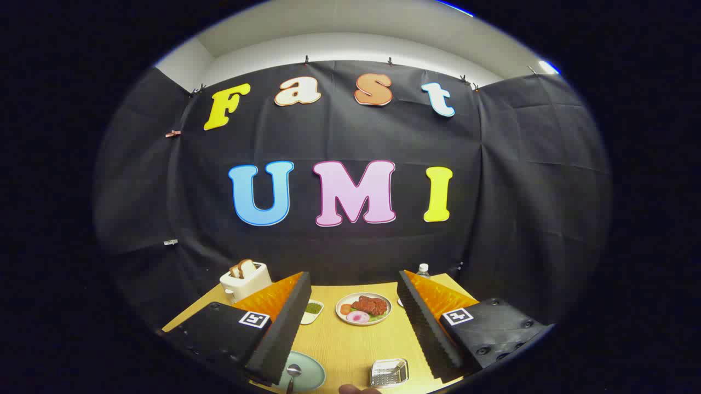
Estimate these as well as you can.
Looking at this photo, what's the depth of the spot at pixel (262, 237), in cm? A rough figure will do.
74 cm
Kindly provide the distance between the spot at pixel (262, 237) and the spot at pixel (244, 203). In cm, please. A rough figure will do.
20 cm
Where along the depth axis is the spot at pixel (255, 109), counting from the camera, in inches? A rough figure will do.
27 in
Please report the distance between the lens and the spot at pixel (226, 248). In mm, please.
717 mm
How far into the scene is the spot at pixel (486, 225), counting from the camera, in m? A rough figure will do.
0.85 m
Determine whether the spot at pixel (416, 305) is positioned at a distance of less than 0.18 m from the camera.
yes
